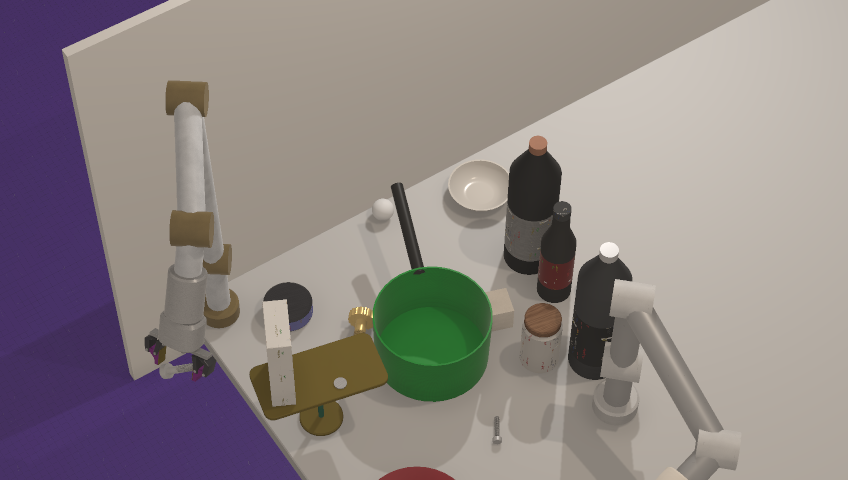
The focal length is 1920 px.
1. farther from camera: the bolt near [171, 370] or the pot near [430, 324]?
the pot
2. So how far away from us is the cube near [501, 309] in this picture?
approximately 327 centimetres
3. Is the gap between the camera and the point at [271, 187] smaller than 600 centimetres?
yes
